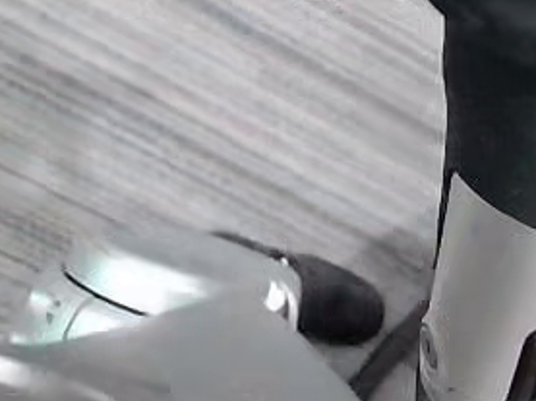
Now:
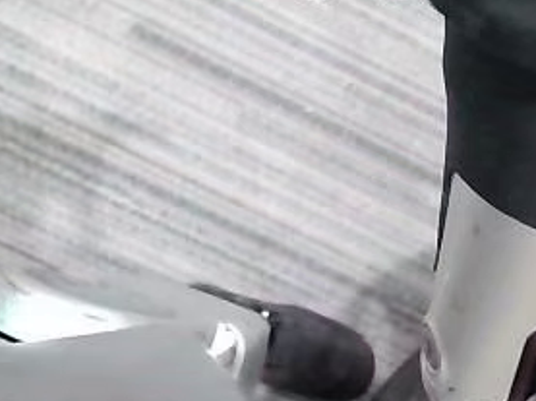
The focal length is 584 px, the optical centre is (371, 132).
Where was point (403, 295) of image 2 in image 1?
[411, 248]
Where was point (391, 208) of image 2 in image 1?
[403, 166]
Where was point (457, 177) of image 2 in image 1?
on the gripper
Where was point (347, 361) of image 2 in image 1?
[358, 308]
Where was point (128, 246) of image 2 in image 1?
[155, 192]
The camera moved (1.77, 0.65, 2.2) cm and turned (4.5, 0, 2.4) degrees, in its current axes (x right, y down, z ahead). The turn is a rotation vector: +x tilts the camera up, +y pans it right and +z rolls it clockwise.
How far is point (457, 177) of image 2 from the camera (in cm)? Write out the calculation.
Same point in image 1: it moves with the camera, so can't triangulate
Depth by eye ≈ 7.8 cm
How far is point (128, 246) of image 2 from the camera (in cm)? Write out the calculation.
Same point in image 1: (155, 192)
Lens distortion: small
With the camera's turn undone = (155, 192) rotated by (-4.5, 0, -2.4) degrees = (156, 248)
Shift in x = 156 − 128 = 28 px
Pixels from centre = 156 − 371 = -215 px
Depth = (focal length × move right − pixels from centre × move ahead) / shift = (584 × 1.77 − (-215) × 2.2) / 28 = (1033.68 − (-473)) / 28 = 1506.68 / 28 = 53.8 cm
